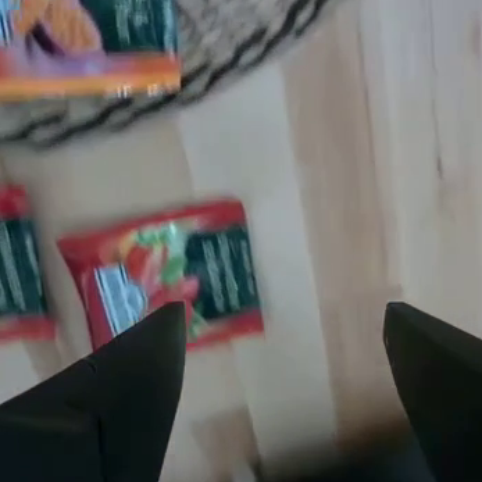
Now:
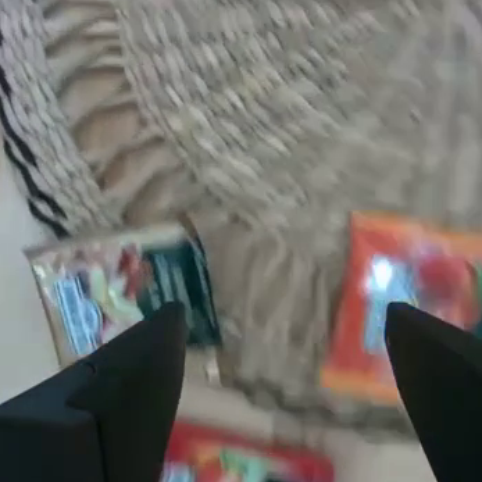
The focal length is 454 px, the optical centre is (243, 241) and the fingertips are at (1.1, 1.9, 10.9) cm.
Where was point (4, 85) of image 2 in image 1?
out of view
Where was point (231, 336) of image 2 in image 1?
out of view
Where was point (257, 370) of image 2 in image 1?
out of view
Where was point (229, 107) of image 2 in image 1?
out of view
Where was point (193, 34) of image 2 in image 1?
out of view
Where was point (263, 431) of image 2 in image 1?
out of view
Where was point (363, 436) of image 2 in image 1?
[33, 146]
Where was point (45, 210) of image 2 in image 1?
out of view
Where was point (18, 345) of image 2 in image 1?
out of view
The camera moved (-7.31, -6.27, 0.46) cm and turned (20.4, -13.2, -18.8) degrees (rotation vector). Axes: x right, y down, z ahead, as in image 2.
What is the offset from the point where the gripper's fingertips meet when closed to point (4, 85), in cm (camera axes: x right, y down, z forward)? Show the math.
In image 1: out of view, so can't triangulate
Depth by eye: about 18.7 cm
Right of the camera = (x - centre x) * depth / focal length = (4 - 243) * 18.7 / 454 = -9.8 cm
Down from the camera = (y - centre y) * depth / focal length = (85 - 241) * 18.7 / 454 = -6.4 cm
From the fingertips = (right, down, depth) - fingertips = (-9.8, -6.4, 18.7) - (1.1, 1.9, 10.9) = (-10.9, -8.3, 7.8) cm
Is that point where the fingertips would close? no
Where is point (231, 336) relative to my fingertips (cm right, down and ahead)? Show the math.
In image 1: out of view, so can't triangulate
Depth by eye: about 17.3 cm
Right of the camera = (x - centre x) * depth / focal length = (231 - 243) * 17.3 / 454 = -0.5 cm
Down from the camera = (y - centre y) * depth / focal length = (336 - 241) * 17.3 / 454 = 3.6 cm
From the fingertips = (right, down, depth) - fingertips = (-0.5, 3.6, 17.3) - (1.1, 1.9, 10.9) = (-1.6, 1.7, 6.4) cm
Is that point where the fingertips would close? no
